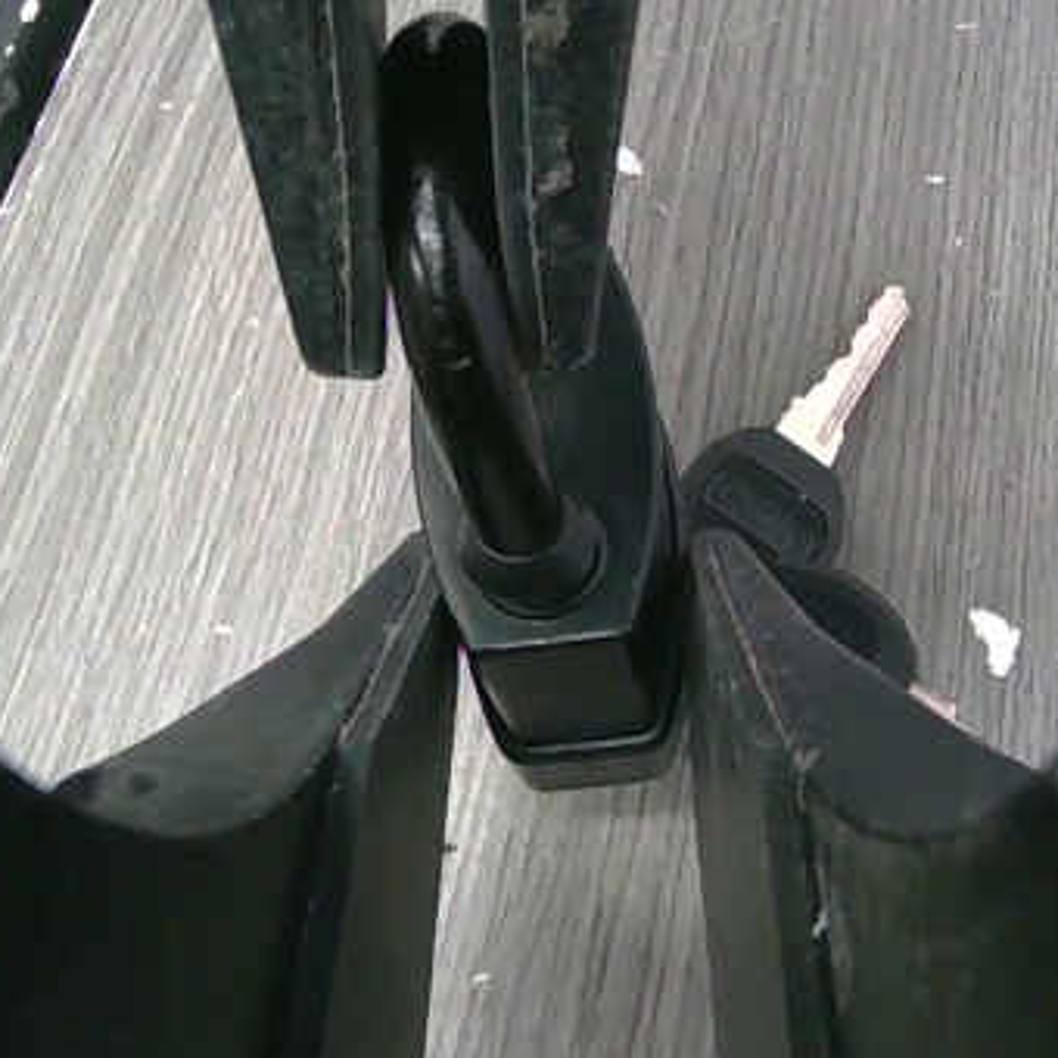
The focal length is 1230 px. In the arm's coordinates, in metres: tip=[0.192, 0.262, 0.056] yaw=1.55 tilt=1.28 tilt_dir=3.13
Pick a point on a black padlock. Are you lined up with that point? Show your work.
Black padlock: at (539, 471)
Going straight down, the gripper lands at: (572, 555)
Offset right in the image ≈ -0.001 m
Offset up in the image ≈ -0.008 m (measured parallel to the ground, though from here the point appears above the landing spot)
Image right, in the arm's axes = (cos(yaw), sin(yaw)) = (cos(1.55), sin(1.55)) = (0.021, 1.000)
Image up, in the arm's axes = (-sin(yaw), cos(yaw)) = (-1.000, 0.021)
Move = offset right · image right + offset up · image up = -0.001 · (0.021, 1.000) + (-0.008) · (-1.000, 0.021) = (0.008, -0.001) m
New position = tip + move = (0.192, 0.262) + (0.008, -0.001) = (0.200, 0.261) m
Distance to move = √(0.008² + (-0.001)²) = 0.008 m
Lined up (within 0.02 m)? 0.008 < 0.02, so yes
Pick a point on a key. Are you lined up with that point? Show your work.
Key: at (763, 486)
Going straight down, the gripper lands at: (572, 555)
Offset right in the image ≈ 0.029 m
Offset up in the image ≈ 0.023 m
Image right, in the arm's axes = (cos(yaw), sin(yaw)) = (cos(1.55), sin(1.55)) = (0.021, 1.000)
Image up, in the arm's axes = (-sin(yaw), cos(yaw)) = (-1.000, 0.021)
Move = offset right · image right + offset up · image up = 0.029 · (0.021, 1.000) + 0.023 · (-1.000, 0.021) = (-0.022, 0.029) m
New position = tip + move = (0.192, 0.262) + (-0.022, 0.029) = (0.170, 0.291) m
Distance to move = √((-0.022)² + 0.029²) = 0.036 m
Lined up (within 0.02 m)? 0.036 ≥ 0.02, so no
